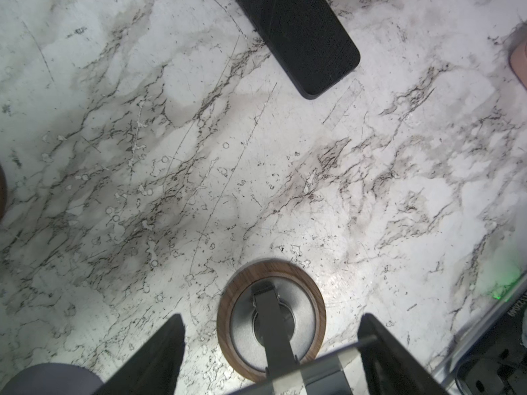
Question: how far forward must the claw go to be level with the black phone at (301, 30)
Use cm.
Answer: 19 cm

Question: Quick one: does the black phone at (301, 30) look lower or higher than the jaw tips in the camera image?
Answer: higher

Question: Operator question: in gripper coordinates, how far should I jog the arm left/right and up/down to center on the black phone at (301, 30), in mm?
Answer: 33 mm right, 126 mm up

